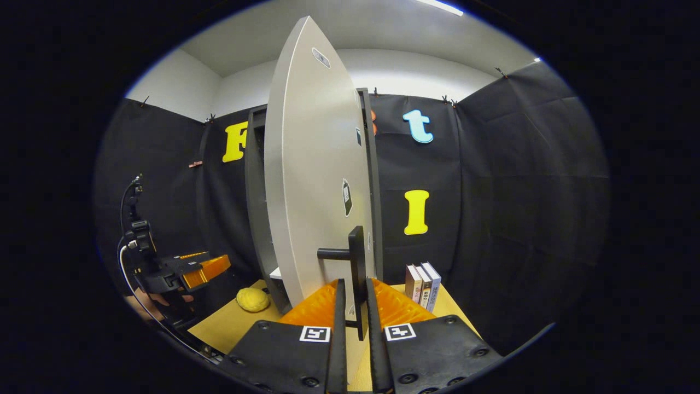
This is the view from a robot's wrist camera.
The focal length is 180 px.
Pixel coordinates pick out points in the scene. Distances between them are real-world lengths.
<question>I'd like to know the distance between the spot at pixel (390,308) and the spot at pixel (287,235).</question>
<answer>approximately 8 cm</answer>
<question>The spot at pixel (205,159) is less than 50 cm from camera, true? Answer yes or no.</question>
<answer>no</answer>
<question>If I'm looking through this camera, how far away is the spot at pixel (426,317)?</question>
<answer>approximately 7 cm</answer>
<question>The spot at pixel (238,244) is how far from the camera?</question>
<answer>approximately 84 cm</answer>
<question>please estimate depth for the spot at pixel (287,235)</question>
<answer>approximately 10 cm</answer>
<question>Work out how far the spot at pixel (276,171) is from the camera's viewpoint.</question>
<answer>approximately 10 cm</answer>
